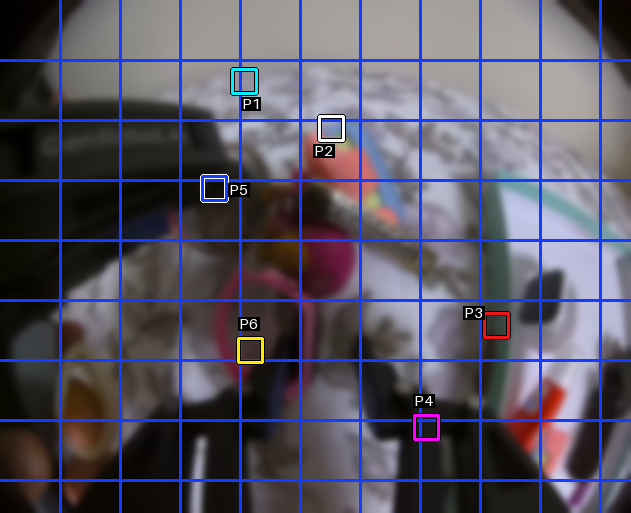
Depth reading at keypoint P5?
0.098 metres
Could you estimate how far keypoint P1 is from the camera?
0.300 metres
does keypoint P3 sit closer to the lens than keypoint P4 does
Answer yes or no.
No
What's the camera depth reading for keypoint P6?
0.131 metres
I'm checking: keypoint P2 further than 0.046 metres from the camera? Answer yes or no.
Yes
